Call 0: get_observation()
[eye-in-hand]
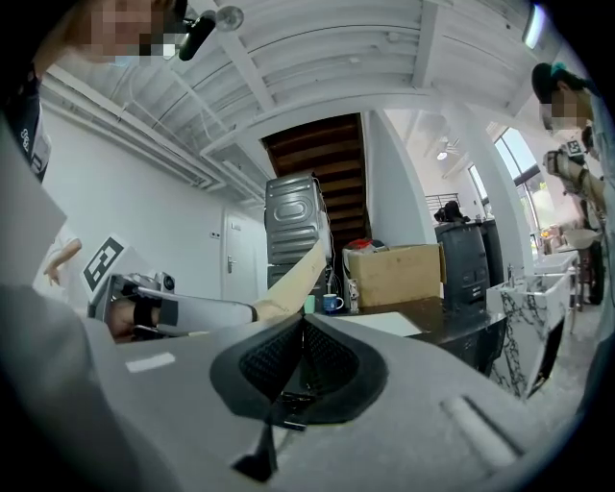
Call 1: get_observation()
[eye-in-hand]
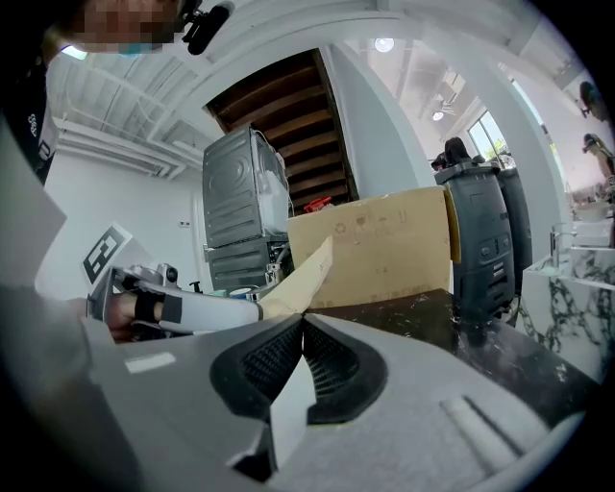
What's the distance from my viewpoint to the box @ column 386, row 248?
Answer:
1.2 ft
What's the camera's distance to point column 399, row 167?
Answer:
2.1 ft
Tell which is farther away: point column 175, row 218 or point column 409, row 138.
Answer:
point column 175, row 218
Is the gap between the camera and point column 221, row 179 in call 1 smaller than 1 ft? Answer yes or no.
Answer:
no
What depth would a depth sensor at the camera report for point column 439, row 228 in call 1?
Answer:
1.1 ft
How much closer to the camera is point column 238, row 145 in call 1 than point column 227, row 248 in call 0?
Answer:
5.6 ft
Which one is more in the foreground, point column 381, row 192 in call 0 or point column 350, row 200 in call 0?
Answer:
point column 381, row 192 in call 0
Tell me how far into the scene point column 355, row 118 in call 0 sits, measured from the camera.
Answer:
4.5 ft
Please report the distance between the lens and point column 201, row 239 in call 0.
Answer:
6.6 ft
